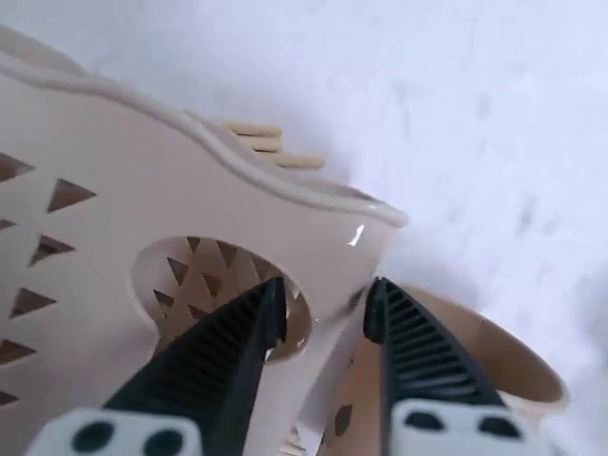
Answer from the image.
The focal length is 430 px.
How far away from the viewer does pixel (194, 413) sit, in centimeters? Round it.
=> 8 cm.
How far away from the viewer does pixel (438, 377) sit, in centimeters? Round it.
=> 9 cm.
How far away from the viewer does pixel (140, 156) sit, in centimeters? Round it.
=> 11 cm.
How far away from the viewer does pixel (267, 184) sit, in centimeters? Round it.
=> 12 cm.
